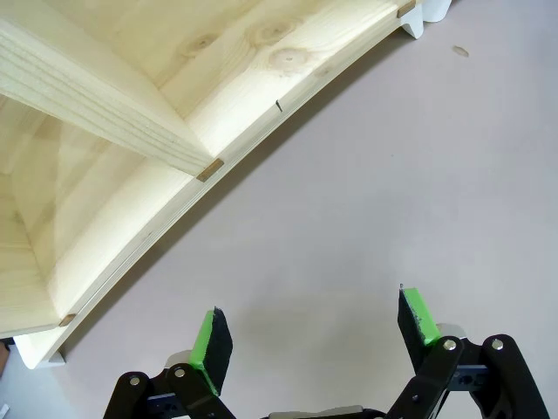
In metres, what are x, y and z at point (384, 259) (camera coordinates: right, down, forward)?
(0.081, 0.035, 0.232)

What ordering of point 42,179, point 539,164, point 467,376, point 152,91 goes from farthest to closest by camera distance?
1. point 42,179
2. point 539,164
3. point 152,91
4. point 467,376

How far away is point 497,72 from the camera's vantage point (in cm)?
21.9

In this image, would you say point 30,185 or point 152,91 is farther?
point 30,185

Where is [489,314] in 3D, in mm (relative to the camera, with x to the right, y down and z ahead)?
(170, 81, 206)

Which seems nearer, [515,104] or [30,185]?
[515,104]

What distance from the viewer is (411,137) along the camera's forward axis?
23.5 centimetres

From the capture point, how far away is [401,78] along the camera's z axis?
0.789ft

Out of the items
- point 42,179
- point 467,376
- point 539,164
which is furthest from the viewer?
point 42,179

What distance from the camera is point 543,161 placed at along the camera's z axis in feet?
0.67

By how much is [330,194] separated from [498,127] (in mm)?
160

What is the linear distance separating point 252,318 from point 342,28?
23.0 centimetres

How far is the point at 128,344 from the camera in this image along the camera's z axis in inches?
10.99

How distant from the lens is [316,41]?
0.613 ft

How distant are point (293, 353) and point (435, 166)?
19.0 cm

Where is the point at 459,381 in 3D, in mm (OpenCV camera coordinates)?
(60, 56, 83)

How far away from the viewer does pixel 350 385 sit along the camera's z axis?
0.749ft

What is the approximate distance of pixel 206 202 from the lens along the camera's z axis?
27.0 cm

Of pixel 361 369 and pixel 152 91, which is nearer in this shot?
pixel 152 91

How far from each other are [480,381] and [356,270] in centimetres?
15.8

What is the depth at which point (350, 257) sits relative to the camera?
0.783ft

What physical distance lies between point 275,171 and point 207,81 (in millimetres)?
92

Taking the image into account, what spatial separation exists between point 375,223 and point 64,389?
42.7cm
